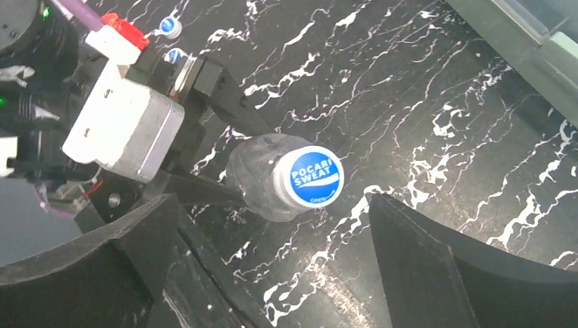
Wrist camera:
Query: Tell me the depth offset from the point at (x=44, y=31) to the point at (x=361, y=82). I need it in mm. Digits only.
Result: 302
Query: Which would the camera see as farther away: the blue-and-white cap @ (x=307, y=177) or the point at (x=543, y=241)?
Result: point at (x=543, y=241)
Query: Which is farther from the spot the photo was taken from, the point at (x=524, y=150) or the point at (x=239, y=293)?
Result: point at (x=239, y=293)
Query: Distance of the point at (x=365, y=80) from the lens? I need it in mm. Digits only.
Result: 490
Query: How long would a straight line from the point at (x=361, y=82) to the blue-and-white cap @ (x=307, y=177) be? I need it in mm. Digits only.
Result: 344
Query: From where this photo was taken, how far away is the point at (x=478, y=151)? I need it in mm. Digits only.
Result: 445
Query: how far the point at (x=543, y=241) from the point at (x=44, y=31)
I need it in mm. Digits only.
Result: 487
Query: In three-dimensional space, how far apart are the point at (x=239, y=293) and the point at (x=478, y=151)? I need it in mm. Digits only.
Result: 344
